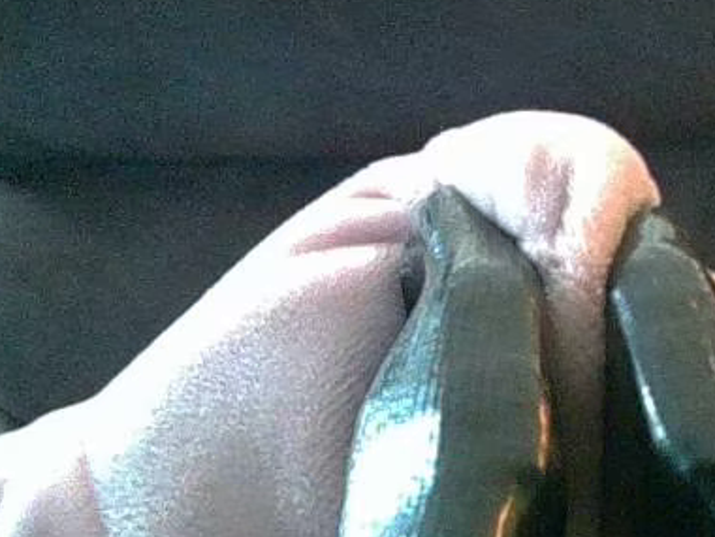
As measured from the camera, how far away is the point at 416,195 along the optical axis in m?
0.096

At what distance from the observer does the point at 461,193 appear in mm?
92

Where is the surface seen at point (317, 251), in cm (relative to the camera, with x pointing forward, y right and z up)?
(9.6, -0.5, 0.2)

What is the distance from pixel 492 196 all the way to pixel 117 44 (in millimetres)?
468

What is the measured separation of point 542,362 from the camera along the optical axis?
2.46 inches

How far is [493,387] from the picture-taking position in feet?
0.193

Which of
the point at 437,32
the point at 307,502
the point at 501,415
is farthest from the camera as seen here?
the point at 437,32

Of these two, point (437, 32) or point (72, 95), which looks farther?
point (72, 95)

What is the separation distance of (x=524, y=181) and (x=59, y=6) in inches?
19.66

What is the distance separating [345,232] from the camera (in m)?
0.097

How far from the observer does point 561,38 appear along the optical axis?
17.00 inches

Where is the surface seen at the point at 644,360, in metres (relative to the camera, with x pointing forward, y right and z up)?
(0.061, 0.023, -0.008)

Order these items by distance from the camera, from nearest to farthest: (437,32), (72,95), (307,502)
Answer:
(307,502) → (437,32) → (72,95)

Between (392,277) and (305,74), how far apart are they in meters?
0.404

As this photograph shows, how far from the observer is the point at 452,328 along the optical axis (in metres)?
0.064

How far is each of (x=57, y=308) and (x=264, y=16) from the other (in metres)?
0.250

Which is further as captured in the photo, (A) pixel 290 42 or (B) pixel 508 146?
(A) pixel 290 42

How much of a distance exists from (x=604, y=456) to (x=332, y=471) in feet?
0.092

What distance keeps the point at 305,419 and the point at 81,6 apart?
488 mm

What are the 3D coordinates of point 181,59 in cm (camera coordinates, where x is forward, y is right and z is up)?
(49.0, -11.2, 13.5)

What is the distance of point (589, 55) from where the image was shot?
43.3 centimetres

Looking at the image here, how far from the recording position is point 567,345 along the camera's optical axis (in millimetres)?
70

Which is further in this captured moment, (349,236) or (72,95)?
(72,95)
